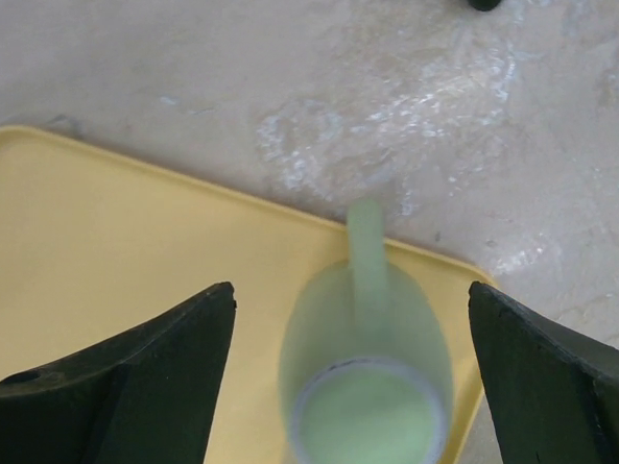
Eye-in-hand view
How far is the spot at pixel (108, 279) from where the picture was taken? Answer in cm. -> 26.9 cm
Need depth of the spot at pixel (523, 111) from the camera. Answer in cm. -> 23.7 cm
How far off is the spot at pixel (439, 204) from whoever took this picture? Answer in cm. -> 24.9 cm
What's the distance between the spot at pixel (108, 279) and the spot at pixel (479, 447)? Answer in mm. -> 242 mm
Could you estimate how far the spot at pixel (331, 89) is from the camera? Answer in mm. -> 245 mm
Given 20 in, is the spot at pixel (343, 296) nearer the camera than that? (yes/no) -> Yes
